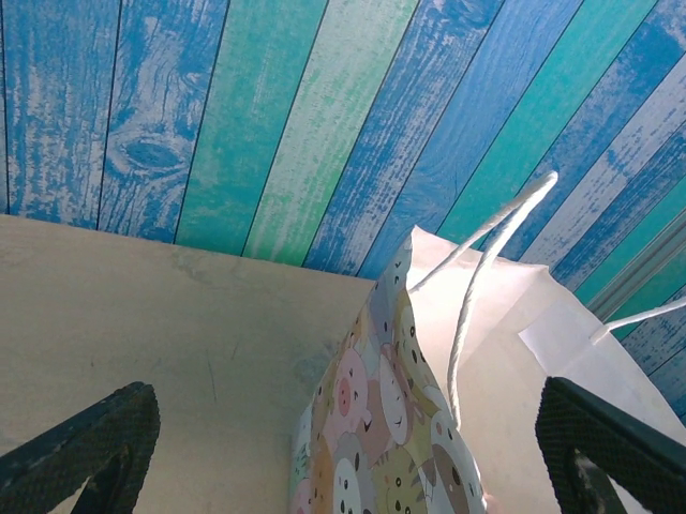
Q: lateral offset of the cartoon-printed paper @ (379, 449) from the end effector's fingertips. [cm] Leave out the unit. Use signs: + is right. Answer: 1.8
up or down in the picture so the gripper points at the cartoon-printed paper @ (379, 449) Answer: down
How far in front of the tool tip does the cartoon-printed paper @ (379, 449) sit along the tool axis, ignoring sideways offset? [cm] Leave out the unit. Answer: 8.2
